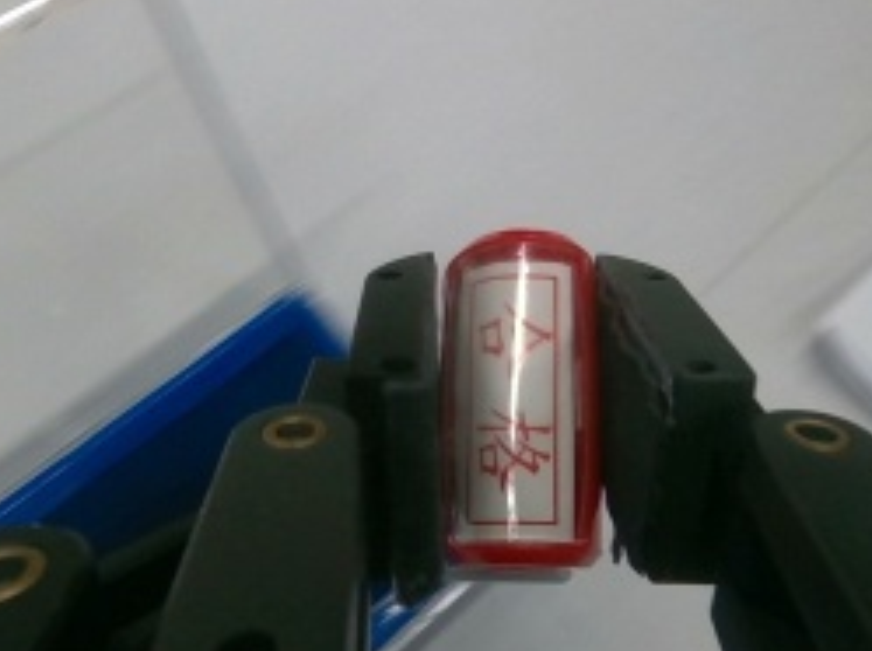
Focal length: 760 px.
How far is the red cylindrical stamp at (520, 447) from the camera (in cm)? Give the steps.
Real size ≈ 4.6 cm
Edges: (520, 232), (520, 565)
Size in the image = 565 - 232 = 333 px
Distance from the camera = focal length * real size / size in the image = 760 * 4.6 / 333 = 10.5 cm
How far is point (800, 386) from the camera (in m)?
0.21
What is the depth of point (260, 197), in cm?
22.5
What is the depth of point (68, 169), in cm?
22.3
